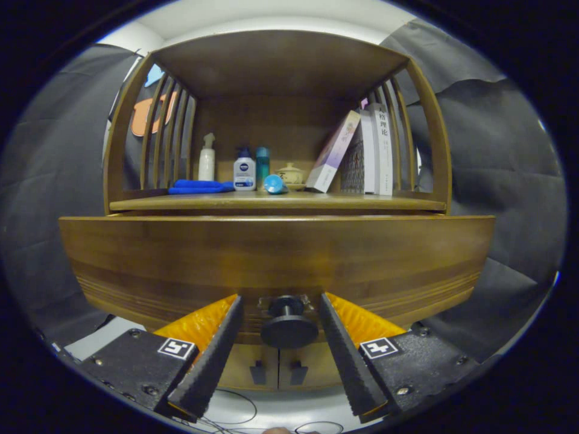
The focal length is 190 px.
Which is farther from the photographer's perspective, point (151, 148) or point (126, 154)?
point (126, 154)

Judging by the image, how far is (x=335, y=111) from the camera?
1.723 feet

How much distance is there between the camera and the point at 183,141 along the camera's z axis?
0.458 metres

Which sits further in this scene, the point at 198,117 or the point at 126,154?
the point at 126,154

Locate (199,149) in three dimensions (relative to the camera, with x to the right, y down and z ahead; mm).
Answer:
(-268, -235, 509)

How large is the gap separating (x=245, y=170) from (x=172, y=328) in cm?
48.0

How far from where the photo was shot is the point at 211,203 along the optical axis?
21.4 centimetres

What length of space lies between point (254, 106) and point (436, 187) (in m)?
0.546

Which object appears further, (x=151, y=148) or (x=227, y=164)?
(x=227, y=164)

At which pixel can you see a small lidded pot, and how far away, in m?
(291,175), 0.475 m

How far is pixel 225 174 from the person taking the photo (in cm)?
53.8

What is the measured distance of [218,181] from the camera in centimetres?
54.1

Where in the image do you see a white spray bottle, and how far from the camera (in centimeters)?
[206, 160], 47.8 centimeters

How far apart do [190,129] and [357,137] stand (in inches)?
18.49

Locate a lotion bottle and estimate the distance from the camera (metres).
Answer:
[243, 172], 0.502 metres

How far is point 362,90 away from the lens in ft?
1.405

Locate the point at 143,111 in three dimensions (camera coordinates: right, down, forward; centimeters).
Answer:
(-82.5, -70.0, 68.5)

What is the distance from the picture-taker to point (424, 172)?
2.629ft

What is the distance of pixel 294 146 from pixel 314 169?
0.109m

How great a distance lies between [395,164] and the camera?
377mm

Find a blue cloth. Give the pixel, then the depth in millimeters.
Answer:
[197,187], 399 millimeters
